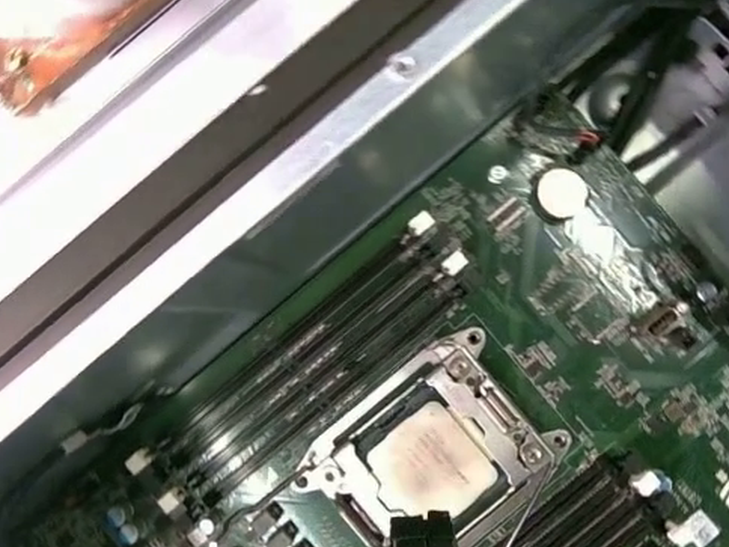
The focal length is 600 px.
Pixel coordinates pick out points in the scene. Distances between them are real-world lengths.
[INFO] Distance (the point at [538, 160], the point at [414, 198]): 54 millimeters.
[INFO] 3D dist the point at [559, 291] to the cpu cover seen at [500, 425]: 61 millimeters.
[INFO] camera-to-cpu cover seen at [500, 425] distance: 238 millimeters.
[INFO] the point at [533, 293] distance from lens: 248 millimeters.
